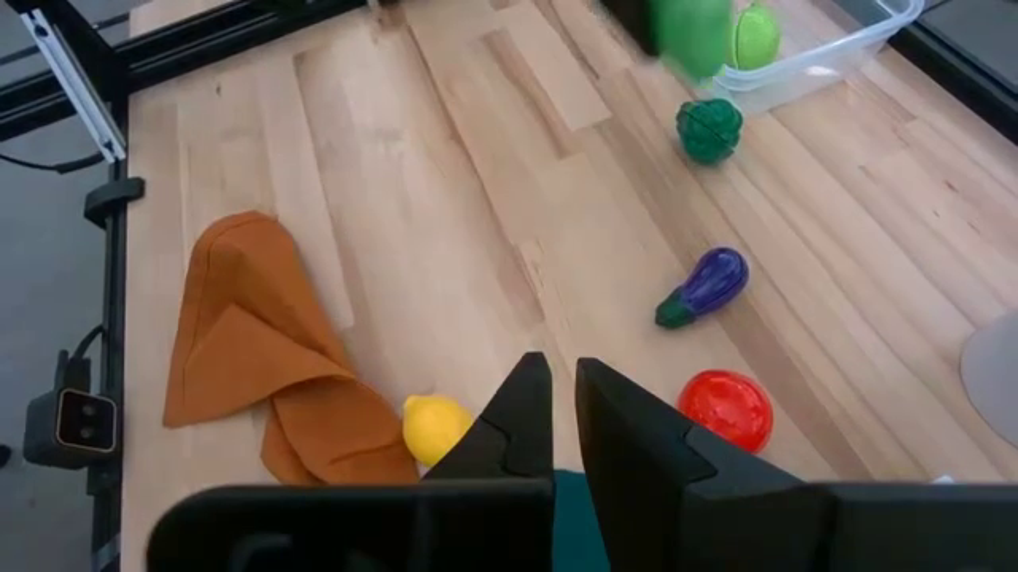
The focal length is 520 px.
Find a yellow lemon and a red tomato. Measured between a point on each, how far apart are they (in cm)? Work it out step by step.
Yellow lemon: pixel (436, 418), depth ≈ 32.5 cm
Red tomato: pixel (722, 399), depth ≈ 30.5 cm
Gap in the image plane ≈ 17.3 cm
Depth gap = 32.5 − 30.5 = 2.0 cm
Distance = √(gap in the image plane² + depth gap²) = √(17.3² + 2.0²) = 17.4 cm
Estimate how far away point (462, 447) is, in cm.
6.7
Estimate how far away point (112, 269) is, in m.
0.479
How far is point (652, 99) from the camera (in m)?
0.477
